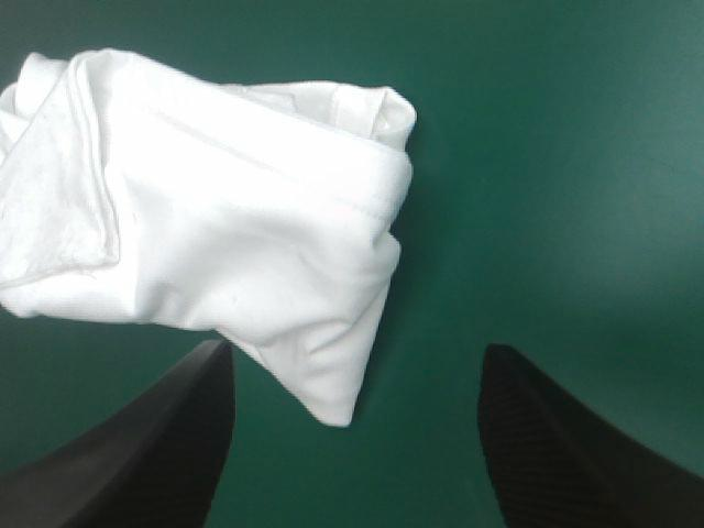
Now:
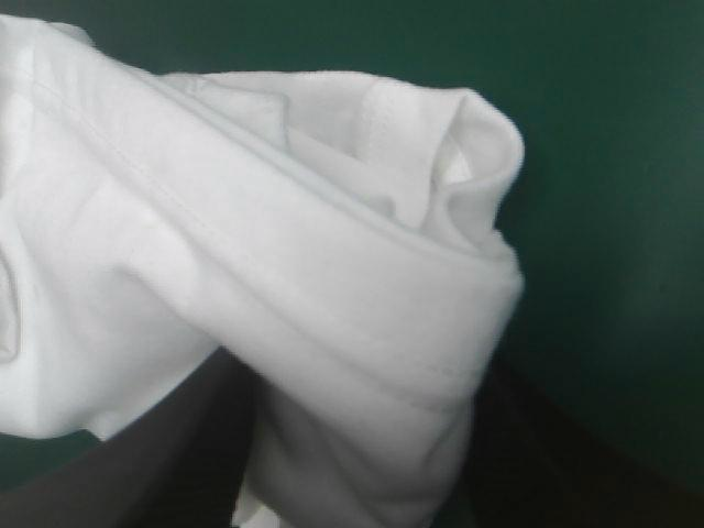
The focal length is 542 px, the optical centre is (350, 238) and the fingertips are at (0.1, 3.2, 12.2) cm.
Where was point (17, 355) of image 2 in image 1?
[119, 259]
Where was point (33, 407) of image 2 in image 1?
[131, 293]
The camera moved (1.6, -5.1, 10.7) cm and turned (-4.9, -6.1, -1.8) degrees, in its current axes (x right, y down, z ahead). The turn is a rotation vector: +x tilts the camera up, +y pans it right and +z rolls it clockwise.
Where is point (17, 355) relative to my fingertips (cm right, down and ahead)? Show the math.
In image 1: (119, 259)
Lens distortion: small
Corrected for the turn = (119, 259) rotated by (4.9, 6.1, 1.8) degrees = (185, 207)
Disparity in x = 185 - 17 = 168 px
Pixels from centre = 185 - 350 = -165 px
Depth = (focal length * move right - pixels from centre * move ahead) / disparity = (542 * 1.6 - (-165) * 10.7) / 168 = (867.2 - (-1765.5)) / 168 = 2632.7 / 168 = 15.7 cm
Right of the camera = (x - centre x) * depth / focal length = (17 - 350) * 15.7 / 542 = -9.6 cm
Down from the camera = (y - centre y) * depth / focal length = (355 - 238) * 15.7 / 542 = 3.4 cm
Offset = (right, down, depth) - fingertips = (-9.6, 3.4, 15.7) - (0.1, 3.2, 12.2) = (-9.7, 0.2, 3.5) cm
Between the fingers? no
